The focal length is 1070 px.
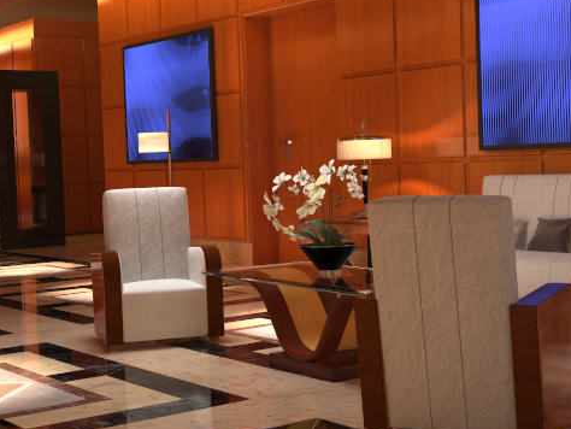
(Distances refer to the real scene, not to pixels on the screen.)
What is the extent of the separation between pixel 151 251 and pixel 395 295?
3077 millimetres

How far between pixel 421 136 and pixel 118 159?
547 centimetres

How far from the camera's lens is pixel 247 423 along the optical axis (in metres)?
4.56

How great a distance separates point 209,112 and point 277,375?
6488 millimetres

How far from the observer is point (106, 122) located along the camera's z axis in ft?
45.1

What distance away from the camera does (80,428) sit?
4.57m

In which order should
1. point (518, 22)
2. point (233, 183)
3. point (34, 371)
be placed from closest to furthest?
point (34, 371)
point (518, 22)
point (233, 183)

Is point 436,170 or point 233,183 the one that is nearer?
point 436,170

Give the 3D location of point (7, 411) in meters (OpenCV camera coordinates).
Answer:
(-1.29, 0.91, 4.93)

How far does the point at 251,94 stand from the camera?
37.1 feet

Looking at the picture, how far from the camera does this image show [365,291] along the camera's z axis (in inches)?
197

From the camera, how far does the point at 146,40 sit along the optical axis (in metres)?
12.8

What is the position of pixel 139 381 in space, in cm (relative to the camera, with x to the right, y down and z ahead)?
(-76, 86, 551)

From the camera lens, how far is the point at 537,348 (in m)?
3.81

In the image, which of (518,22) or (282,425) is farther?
(518,22)

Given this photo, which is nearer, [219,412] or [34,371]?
[219,412]

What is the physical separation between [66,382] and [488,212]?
2697mm

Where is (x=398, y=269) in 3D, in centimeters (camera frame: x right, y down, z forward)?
(42, 21, 404)

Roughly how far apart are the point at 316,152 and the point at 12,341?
473cm

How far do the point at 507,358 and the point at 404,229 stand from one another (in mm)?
600

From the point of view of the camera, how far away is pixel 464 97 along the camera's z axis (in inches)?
345

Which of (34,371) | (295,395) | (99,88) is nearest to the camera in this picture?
(295,395)

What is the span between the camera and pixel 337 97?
10.6 meters
